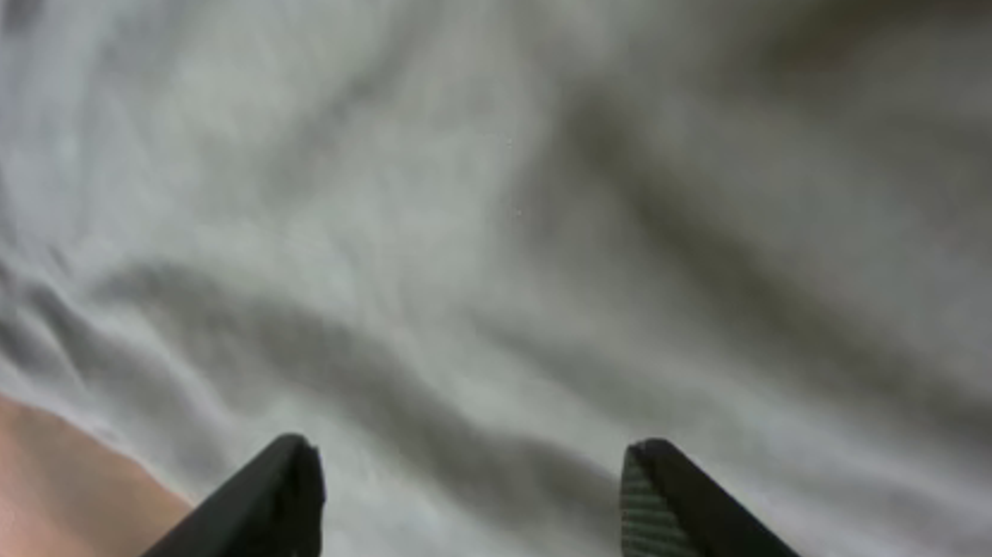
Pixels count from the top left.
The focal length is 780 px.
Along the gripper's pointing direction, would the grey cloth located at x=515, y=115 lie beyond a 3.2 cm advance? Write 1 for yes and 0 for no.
1

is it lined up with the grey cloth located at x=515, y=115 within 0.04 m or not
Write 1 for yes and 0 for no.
1

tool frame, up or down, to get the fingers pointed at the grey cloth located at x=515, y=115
up

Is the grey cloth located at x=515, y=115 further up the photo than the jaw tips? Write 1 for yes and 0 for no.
1

